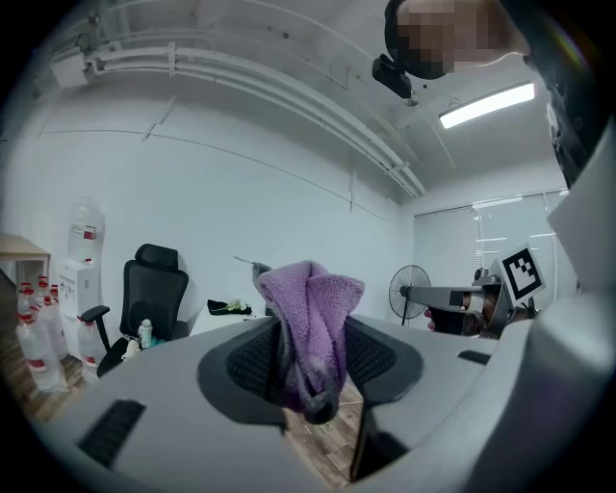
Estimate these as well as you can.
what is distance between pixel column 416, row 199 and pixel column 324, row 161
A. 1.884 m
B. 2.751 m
A. 1.884 m
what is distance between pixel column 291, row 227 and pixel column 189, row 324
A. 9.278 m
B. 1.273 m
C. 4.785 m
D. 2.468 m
B. 1.273 m
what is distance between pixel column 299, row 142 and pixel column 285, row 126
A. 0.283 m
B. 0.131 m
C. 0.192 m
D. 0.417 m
A. 0.283 m
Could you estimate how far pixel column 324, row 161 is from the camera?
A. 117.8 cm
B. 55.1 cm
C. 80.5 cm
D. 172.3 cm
D. 172.3 cm
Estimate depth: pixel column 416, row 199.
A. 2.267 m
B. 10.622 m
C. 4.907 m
A. 2.267 m
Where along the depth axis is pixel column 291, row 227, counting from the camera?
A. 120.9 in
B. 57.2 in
B. 57.2 in
